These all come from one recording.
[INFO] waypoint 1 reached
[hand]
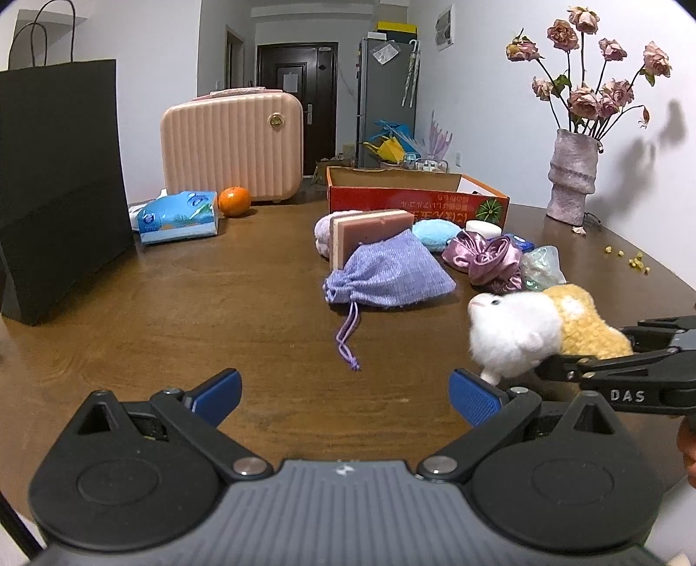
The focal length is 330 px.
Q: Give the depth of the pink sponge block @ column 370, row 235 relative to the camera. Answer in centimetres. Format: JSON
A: {"value_cm": 36.8}
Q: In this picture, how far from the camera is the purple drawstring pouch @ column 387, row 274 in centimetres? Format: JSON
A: {"value_cm": 32.5}
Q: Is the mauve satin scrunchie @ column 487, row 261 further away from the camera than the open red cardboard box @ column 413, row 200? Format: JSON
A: {"value": false}
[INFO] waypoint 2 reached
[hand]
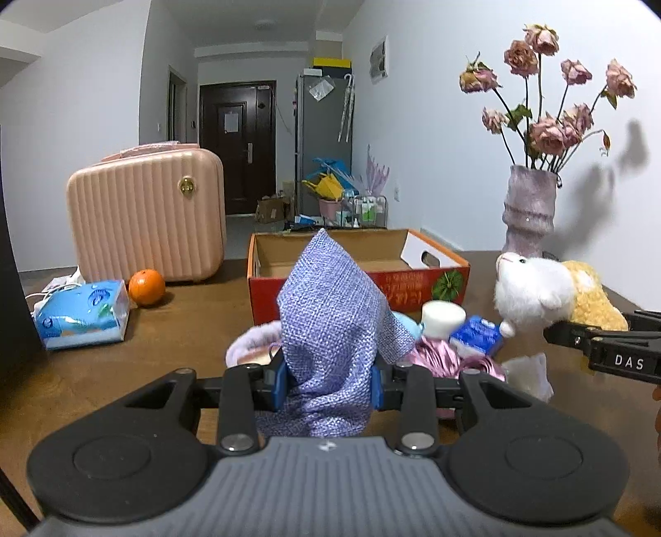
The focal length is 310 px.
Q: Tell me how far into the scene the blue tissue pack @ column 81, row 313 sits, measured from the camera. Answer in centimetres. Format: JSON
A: {"value_cm": 31.5}
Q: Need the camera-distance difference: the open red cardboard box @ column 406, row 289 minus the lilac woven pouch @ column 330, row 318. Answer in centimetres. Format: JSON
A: {"value_cm": 30.8}
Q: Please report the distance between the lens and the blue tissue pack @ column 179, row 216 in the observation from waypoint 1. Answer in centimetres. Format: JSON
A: {"value_cm": 46.4}
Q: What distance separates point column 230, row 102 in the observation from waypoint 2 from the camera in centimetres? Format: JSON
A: {"value_cm": 404.5}
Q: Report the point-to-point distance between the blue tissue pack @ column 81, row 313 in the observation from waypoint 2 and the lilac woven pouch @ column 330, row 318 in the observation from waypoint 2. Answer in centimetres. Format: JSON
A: {"value_cm": 38.6}
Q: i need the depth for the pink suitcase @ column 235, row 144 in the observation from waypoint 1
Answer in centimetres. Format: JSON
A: {"value_cm": 58.7}
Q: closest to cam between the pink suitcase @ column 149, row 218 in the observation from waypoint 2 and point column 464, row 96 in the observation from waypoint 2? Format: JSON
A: {"value": "pink suitcase @ column 149, row 218 in the observation from waypoint 2"}
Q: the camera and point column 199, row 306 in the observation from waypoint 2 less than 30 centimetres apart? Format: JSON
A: {"value": false}
